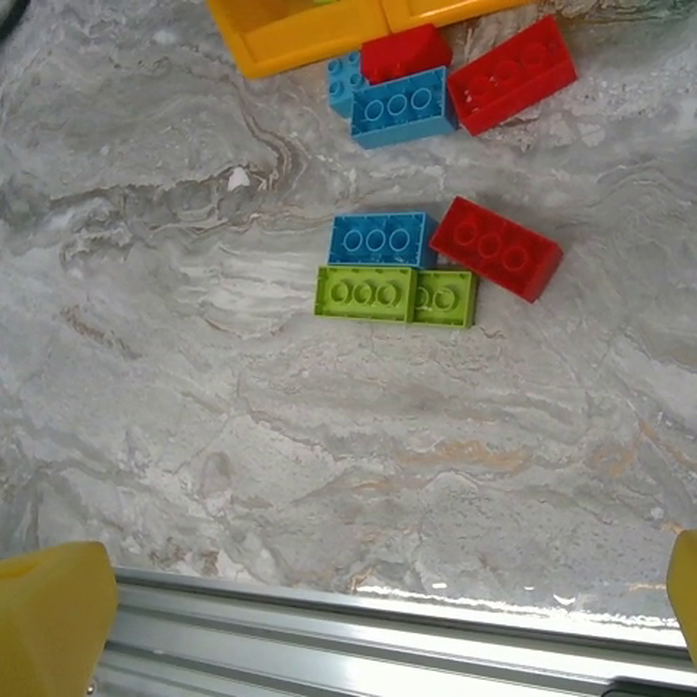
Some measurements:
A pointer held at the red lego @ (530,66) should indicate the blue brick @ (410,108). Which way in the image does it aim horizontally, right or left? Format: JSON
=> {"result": "left"}
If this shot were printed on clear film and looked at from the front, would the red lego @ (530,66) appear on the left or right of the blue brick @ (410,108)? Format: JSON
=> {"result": "right"}
